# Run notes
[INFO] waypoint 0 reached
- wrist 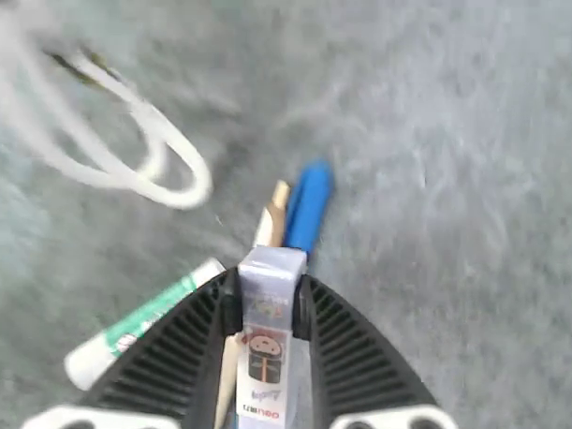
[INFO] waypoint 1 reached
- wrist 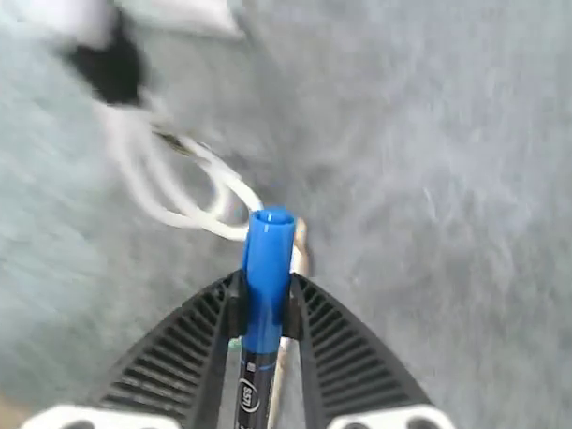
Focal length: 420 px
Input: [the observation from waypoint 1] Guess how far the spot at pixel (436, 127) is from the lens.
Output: From the lens, the spot at pixel (436, 127) is about 241 mm away.
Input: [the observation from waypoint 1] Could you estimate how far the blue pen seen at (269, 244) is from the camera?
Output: The z-distance from the camera to the blue pen seen at (269, 244) is 116 mm.
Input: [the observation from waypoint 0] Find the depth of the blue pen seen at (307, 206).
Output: As far as I can tell, the blue pen seen at (307, 206) is 204 mm from the camera.
